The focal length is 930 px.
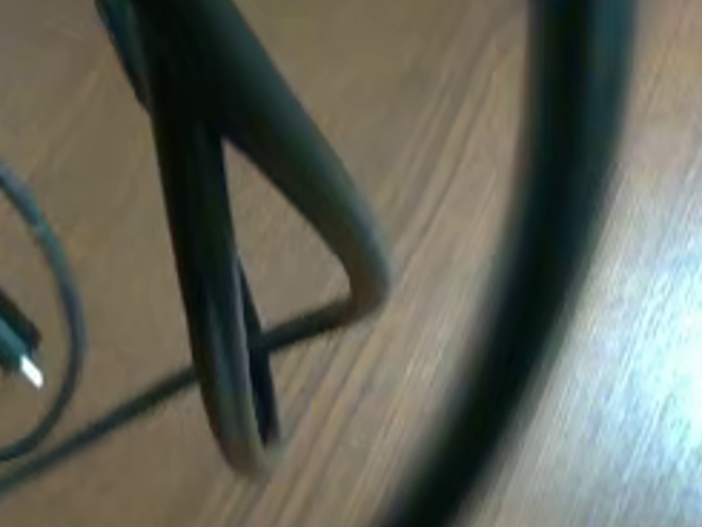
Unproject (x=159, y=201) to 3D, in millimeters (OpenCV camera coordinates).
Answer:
(-90, -29, 427)

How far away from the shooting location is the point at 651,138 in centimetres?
47.7

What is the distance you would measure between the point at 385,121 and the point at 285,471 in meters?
0.181

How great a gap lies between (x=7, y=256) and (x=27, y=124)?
2.82 inches

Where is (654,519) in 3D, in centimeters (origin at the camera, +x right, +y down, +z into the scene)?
(12.1, 10.4, 39.1)

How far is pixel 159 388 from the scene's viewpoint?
38.6 cm

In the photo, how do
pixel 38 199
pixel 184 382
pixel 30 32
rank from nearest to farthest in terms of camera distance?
pixel 184 382 → pixel 38 199 → pixel 30 32

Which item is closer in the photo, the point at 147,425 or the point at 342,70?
the point at 147,425

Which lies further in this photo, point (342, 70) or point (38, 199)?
point (342, 70)

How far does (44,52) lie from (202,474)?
0.755 ft

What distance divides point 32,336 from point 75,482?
0.068 metres

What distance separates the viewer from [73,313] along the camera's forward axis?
1.302ft

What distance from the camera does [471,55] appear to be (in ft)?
1.600

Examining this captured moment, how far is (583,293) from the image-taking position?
17.09 inches

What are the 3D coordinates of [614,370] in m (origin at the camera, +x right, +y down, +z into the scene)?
(0.112, 0.047, 0.418)

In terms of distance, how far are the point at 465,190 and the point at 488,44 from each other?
8.9 centimetres

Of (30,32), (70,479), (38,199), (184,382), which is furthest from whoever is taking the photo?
(30,32)

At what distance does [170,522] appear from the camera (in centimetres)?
36.2

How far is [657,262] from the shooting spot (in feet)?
1.464

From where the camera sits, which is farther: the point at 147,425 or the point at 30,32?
the point at 30,32

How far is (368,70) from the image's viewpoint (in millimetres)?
476

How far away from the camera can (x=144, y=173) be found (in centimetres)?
43.4

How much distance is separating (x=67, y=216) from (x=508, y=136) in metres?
0.215
